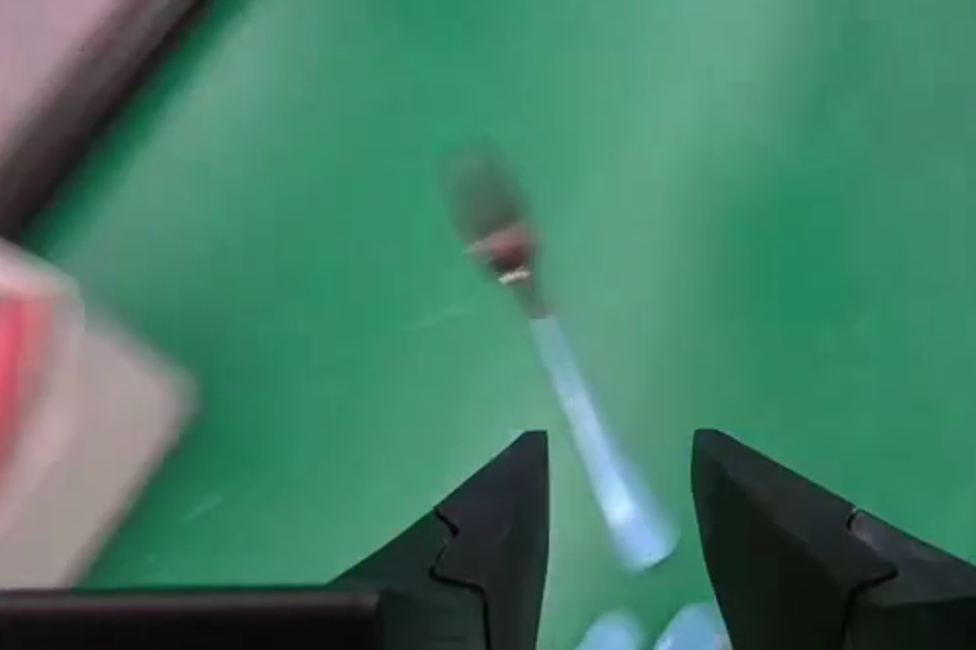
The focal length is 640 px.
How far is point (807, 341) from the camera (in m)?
0.269
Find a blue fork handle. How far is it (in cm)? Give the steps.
Pixel: (642, 528)
Edge pixels: (536, 320), (658, 563)
Size in pixels = sqrt((658 - 536)^2 + (563 - 320)^2) = 272 px
Actual size ≈ 11.4 cm
Depth = focal length * actual size / size in pixels = 640 * 11.4 / 272 = 26.8 cm
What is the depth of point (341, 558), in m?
0.255
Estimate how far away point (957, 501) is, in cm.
23.9
